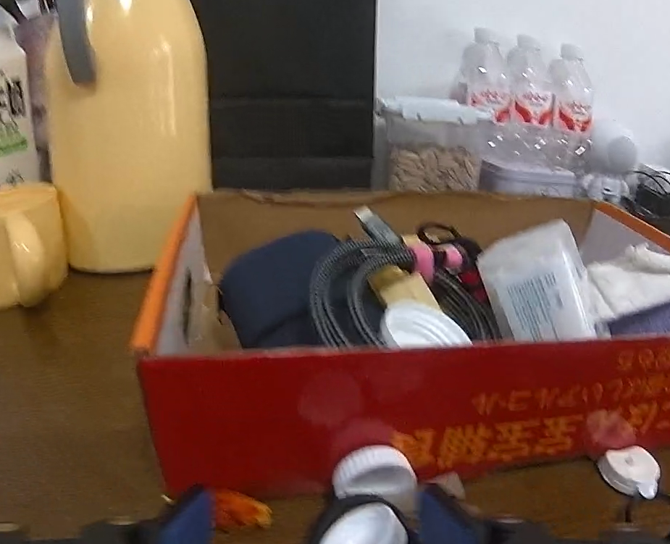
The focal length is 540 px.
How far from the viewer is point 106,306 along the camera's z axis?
0.361 m

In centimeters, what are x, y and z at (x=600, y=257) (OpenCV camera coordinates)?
(21.7, -1.8, 40.6)

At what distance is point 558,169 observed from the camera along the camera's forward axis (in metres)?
0.601

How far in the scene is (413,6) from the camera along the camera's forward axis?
2.037 feet

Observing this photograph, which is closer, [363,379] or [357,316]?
[363,379]

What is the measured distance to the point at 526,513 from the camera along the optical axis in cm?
19.3

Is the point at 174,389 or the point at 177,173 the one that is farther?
the point at 177,173

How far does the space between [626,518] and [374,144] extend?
1.546 ft

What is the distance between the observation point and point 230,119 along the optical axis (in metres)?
0.535

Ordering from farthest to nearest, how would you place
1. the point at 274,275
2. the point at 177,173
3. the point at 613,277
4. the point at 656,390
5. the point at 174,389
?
the point at 177,173 → the point at 613,277 → the point at 274,275 → the point at 656,390 → the point at 174,389

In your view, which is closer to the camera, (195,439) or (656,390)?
(195,439)

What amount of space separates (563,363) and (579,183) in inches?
23.42

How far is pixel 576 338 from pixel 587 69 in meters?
0.644

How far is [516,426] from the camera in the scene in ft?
0.653

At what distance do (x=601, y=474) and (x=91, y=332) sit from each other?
307 mm

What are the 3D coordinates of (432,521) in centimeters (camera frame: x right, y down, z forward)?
(2.5, 6.1, 12.3)

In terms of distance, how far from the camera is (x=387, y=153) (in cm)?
57.3

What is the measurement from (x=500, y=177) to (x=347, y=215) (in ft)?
0.895

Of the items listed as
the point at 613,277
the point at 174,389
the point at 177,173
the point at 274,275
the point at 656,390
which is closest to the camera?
the point at 174,389

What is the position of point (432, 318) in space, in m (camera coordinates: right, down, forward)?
(0.041, 0.019, 0.226)

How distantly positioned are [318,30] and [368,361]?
1.435 feet

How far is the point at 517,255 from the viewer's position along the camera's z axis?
0.227 m

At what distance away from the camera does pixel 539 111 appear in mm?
640
